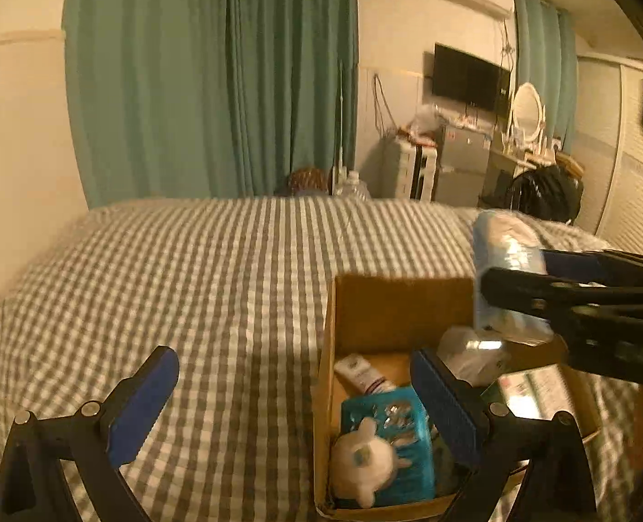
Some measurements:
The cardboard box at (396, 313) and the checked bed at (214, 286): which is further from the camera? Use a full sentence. Comparing the checked bed at (214, 286) and the cardboard box at (396, 313), the more distant object is the checked bed.
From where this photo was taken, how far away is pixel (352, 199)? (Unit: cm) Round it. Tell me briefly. In camera coordinates, pixel (352, 199) has a depth of 56 centimetres.
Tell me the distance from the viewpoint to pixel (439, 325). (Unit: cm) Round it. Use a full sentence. Seen from the camera, pixel (439, 325) lies at a depth of 27 centimetres.
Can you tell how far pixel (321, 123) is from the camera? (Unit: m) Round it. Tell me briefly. The distance between the lens and pixel (321, 123) is 2.02 metres.
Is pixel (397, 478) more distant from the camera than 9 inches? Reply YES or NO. NO.
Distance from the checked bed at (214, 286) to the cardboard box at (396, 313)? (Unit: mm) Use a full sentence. In the real scene, the cardboard box at (396, 313) and the checked bed at (214, 286) are separated by 237 millimetres, point to point.
